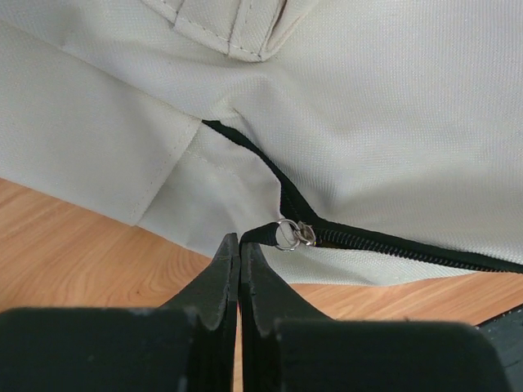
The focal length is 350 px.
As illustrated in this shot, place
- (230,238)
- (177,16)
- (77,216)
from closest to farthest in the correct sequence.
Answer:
1. (177,16)
2. (230,238)
3. (77,216)

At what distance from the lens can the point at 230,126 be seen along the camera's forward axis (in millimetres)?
137

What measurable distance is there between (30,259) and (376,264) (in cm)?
16.3

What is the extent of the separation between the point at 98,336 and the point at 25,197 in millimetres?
151

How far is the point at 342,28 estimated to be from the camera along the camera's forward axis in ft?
0.436

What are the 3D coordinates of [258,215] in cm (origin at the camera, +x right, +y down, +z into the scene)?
(-0.1, 0.8, 15.0)

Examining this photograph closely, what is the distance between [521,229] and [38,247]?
224mm

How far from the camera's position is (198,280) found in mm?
93

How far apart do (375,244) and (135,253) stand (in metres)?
0.115

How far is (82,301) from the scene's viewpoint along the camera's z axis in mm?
183

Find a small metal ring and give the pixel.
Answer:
[285, 233]

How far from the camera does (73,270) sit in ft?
0.567

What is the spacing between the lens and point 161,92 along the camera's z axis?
0.125 meters

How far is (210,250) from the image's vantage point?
0.527ft

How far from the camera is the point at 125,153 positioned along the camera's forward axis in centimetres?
13.5

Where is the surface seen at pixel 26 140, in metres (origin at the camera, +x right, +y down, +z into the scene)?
(-0.087, -0.021, 0.125)

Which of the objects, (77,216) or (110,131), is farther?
(77,216)

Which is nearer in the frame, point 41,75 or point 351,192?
point 41,75
